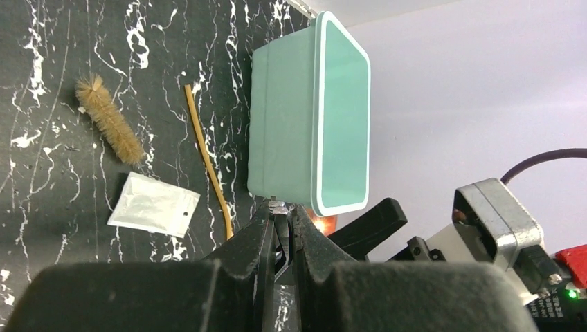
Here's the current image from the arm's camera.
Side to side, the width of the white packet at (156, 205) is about 5.9 cm.
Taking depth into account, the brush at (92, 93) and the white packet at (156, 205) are 13.6 cm apart.
